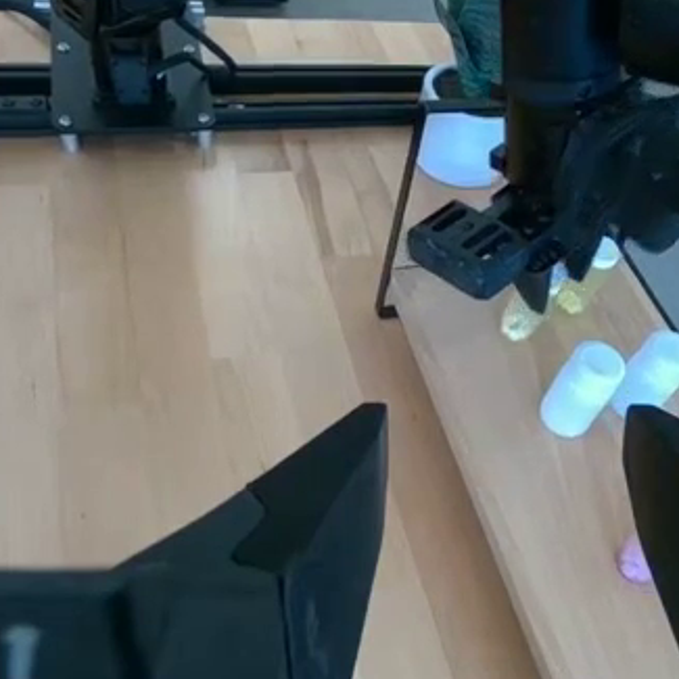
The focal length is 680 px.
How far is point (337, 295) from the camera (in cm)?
52.0
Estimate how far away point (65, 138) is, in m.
0.55
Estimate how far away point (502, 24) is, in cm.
30.6
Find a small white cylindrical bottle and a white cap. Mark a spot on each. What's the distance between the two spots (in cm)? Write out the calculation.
Small white cylindrical bottle: pixel (592, 375), depth ≈ 38.8 cm
White cap: pixel (615, 255), depth ≈ 45.6 cm
Gap across the image ≈ 8.2 cm
Depth gap = 45.6 - 38.8 = 6.8 cm
Distance = √(gap across the image² + depth gap²) = √(8.2² + 6.8²) = 10.7 cm
